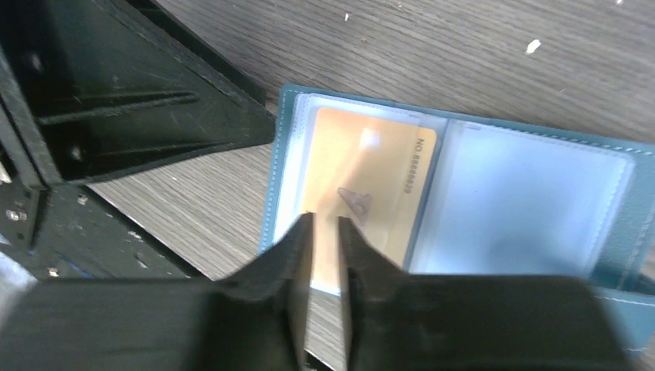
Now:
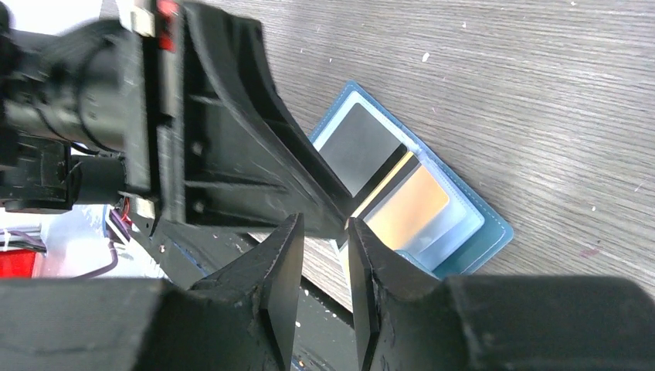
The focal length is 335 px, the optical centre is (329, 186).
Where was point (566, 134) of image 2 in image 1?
out of view
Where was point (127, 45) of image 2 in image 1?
out of view
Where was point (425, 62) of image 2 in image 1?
[531, 57]
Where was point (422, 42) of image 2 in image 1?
[531, 17]
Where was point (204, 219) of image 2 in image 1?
moved
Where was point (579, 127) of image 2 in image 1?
out of view
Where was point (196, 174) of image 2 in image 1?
moved
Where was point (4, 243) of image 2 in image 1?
out of view
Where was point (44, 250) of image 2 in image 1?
out of view
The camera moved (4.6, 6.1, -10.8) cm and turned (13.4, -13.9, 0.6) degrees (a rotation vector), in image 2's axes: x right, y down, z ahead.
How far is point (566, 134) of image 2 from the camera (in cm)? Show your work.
Match in image 1: out of view, so can't triangulate
Depth by eye: about 17.9 cm
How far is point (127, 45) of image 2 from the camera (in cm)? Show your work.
Match in image 1: out of view, so can't triangulate
Depth by eye: about 13.7 cm
